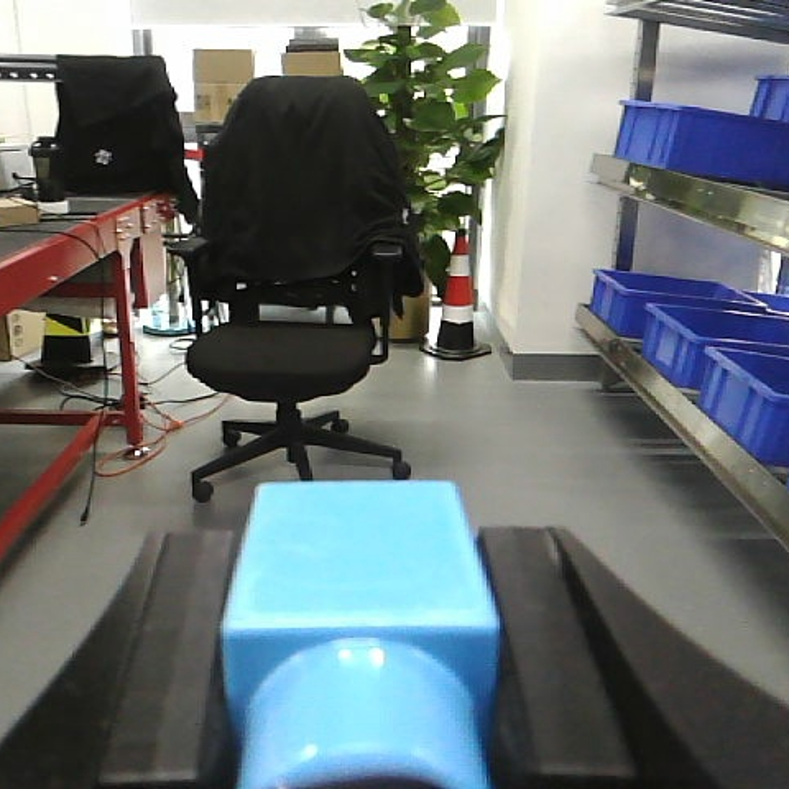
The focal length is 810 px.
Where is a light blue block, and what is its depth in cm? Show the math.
Location: (362, 623)
Edges: (222, 635), (498, 635)
Size in the image = 498 - 222 = 276 px
Real size ≈ 2.8 cm
Depth = focal length × real size / size in the image = 810 × 2.8 / 276 = 8.2 cm
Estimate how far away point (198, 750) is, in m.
0.072
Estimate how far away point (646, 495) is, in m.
2.269
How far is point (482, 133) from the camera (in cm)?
340.2
